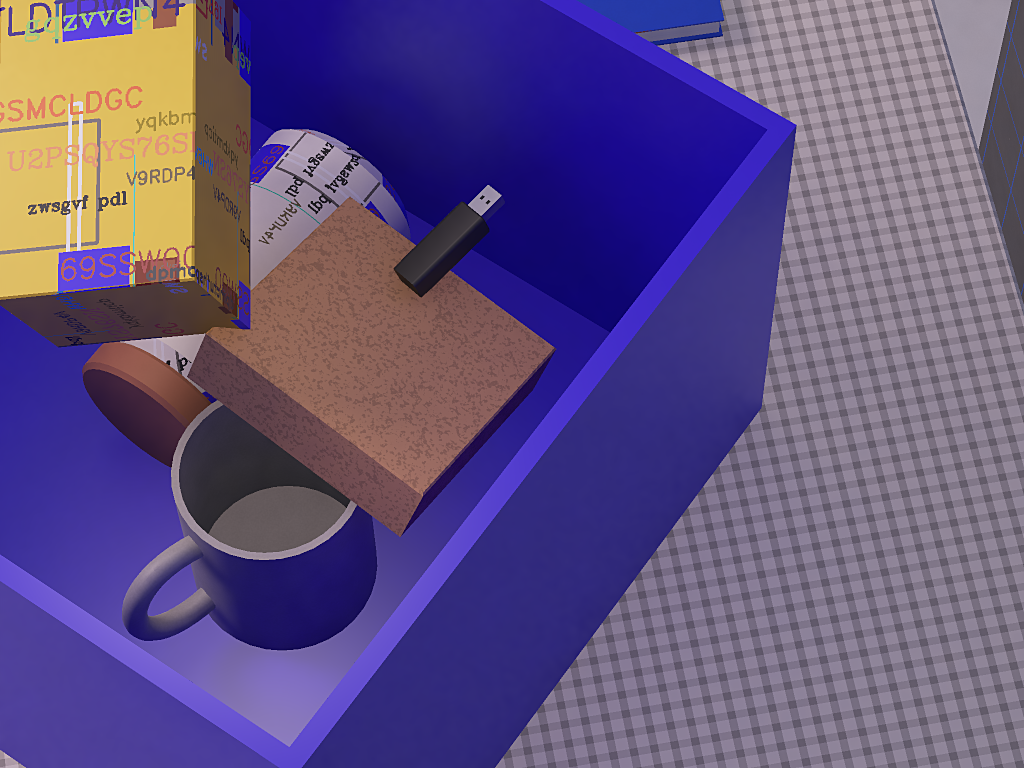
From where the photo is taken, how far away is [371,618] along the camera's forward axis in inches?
50.13

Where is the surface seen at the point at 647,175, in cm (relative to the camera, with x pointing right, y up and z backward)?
(5.2, 8.0, -120.5)

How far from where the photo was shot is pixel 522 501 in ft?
3.522

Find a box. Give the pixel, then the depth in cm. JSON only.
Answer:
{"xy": [371, 367], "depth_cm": 119.8}

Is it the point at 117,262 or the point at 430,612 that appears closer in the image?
the point at 430,612

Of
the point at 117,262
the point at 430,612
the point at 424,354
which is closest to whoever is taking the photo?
the point at 430,612

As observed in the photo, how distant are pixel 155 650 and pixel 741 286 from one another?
285mm

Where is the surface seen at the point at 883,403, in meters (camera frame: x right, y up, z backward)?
(0.156, -0.008, -1.319)

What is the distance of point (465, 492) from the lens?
4.262 feet

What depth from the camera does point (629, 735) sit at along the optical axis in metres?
1.252

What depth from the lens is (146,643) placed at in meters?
1.270

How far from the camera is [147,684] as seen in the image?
1.033 meters

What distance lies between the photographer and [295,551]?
119.1 cm

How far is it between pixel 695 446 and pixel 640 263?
0.254ft

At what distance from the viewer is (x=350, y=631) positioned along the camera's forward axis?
1.271m

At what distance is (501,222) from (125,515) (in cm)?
19.8

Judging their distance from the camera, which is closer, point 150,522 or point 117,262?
point 117,262

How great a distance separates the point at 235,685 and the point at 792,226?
315 mm

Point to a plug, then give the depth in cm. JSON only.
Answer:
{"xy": [448, 242], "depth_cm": 121.9}
